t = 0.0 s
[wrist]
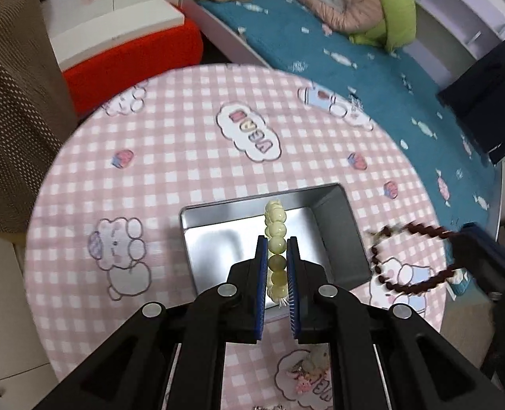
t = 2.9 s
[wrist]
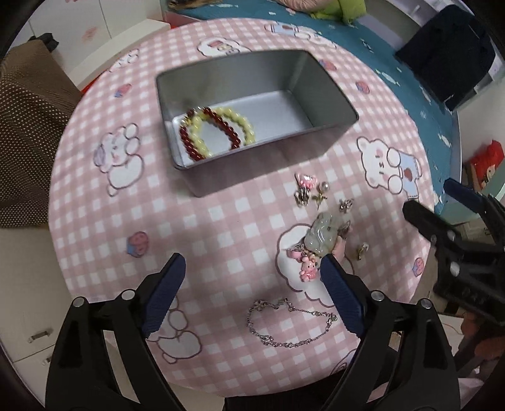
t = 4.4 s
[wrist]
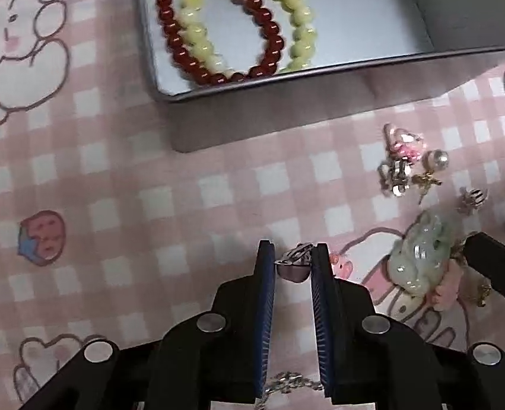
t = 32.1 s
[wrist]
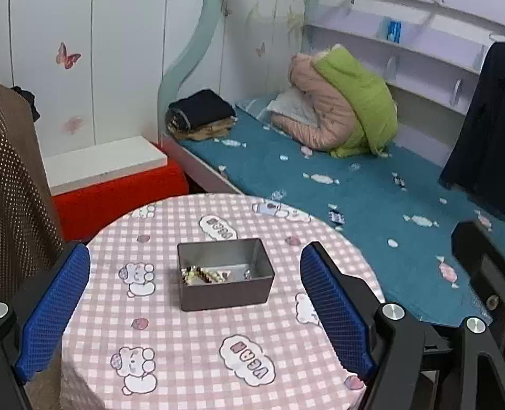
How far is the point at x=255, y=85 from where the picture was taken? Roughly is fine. 2.06 m
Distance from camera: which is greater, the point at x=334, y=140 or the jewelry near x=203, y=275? The point at x=334, y=140
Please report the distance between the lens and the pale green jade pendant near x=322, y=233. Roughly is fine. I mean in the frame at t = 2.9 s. 0.17 m
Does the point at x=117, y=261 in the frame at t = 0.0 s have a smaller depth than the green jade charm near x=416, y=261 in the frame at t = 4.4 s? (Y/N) N
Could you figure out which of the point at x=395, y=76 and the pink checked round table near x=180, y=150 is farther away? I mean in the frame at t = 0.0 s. The point at x=395, y=76
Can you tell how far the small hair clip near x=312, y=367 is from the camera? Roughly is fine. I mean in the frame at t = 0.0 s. 0.20 m
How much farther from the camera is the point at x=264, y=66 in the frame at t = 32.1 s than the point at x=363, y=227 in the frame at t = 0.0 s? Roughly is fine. 1.75 m
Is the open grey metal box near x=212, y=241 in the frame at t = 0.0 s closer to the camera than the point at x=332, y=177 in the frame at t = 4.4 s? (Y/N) N
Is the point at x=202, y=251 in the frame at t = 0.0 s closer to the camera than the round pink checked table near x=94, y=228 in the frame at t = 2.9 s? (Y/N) N
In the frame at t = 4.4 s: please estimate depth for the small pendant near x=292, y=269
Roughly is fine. 0.13 m
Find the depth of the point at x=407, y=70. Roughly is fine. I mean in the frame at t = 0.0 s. 1.06 m
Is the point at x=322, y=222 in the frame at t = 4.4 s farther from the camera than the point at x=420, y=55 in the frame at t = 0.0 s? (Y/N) N
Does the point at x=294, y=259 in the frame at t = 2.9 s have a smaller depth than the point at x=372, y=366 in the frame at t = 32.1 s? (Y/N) N
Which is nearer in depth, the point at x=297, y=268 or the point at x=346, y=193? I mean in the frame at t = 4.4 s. The point at x=297, y=268
